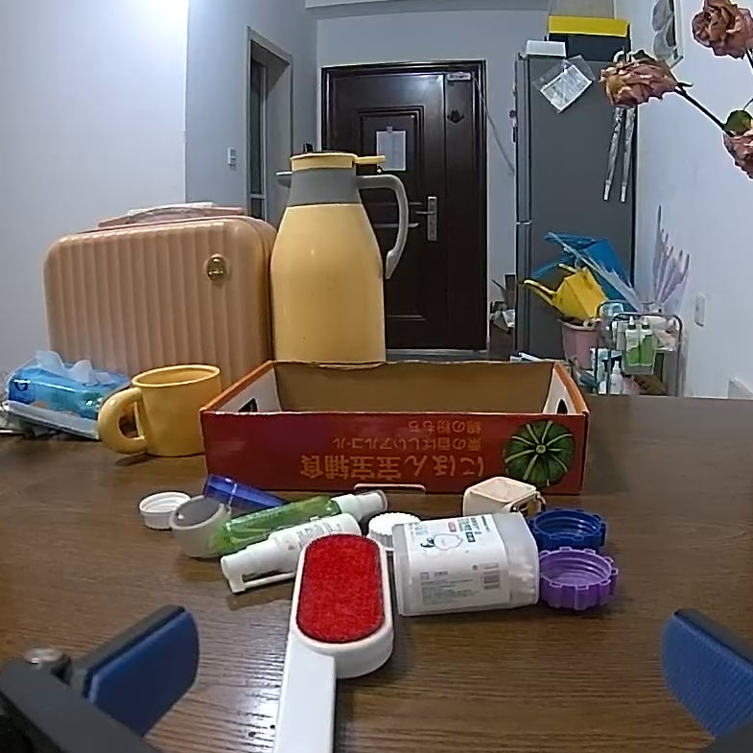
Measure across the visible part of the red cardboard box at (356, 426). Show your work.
True span: about 32.1 cm
Edges: (202, 425), (586, 428)
Span in the image = sqrt((586 - 202)^2 + (428 - 425)^2) = 384 px
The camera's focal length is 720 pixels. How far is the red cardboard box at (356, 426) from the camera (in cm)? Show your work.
Distance = focal length * true span / span in the image = 720 * 32.1 / 384 = 60.2 cm
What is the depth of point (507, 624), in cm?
40.3
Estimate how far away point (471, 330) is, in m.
5.078
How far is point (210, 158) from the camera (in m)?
3.074
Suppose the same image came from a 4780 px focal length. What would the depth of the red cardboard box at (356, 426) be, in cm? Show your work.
Distance = focal length * true span / span in the image = 4780 * 32.1 / 384 = 399.6 cm
